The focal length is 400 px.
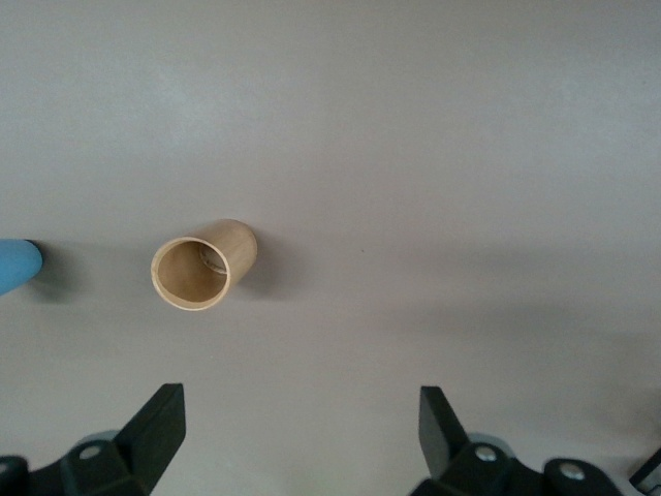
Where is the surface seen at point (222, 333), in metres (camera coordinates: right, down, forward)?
(-0.154, 0.117, 0.557)

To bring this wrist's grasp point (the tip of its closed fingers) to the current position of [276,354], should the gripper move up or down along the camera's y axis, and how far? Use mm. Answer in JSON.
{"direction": "down", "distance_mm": 88}

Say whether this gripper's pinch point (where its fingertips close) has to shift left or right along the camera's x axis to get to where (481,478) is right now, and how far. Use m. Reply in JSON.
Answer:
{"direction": "right", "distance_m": 0.046}

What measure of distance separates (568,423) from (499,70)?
490 mm

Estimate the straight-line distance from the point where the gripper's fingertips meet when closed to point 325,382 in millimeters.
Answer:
425

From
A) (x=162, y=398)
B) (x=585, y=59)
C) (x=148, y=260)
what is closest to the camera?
(x=162, y=398)

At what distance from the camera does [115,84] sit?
1.597ft

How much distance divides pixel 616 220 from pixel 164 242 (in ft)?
1.910

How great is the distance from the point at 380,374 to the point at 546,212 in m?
0.307

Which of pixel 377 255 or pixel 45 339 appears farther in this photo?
pixel 45 339

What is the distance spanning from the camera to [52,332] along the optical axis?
0.568 meters

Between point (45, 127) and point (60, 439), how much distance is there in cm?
46.3

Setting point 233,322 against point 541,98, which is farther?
point 233,322

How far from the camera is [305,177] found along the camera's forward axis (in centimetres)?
50.3

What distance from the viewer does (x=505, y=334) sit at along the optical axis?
53.9 centimetres

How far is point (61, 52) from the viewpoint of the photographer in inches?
18.94

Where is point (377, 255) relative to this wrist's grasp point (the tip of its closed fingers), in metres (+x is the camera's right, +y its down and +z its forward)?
(0.069, -0.052, 0.359)

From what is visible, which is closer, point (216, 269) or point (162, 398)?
point (162, 398)

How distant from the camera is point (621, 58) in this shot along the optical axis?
1.500ft

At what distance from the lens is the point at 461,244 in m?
0.514

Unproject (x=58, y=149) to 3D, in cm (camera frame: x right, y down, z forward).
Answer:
(-35.3, -12.9, 50.8)

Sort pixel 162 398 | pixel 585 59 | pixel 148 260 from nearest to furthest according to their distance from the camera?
pixel 162 398 → pixel 585 59 → pixel 148 260

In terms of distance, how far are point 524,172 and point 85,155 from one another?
555mm

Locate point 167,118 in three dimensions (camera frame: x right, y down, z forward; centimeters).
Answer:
(-20.5, -16.3, 49.3)

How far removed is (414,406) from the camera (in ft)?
1.872

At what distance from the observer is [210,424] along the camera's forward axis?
59.2cm

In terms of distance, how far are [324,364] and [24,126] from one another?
0.500m
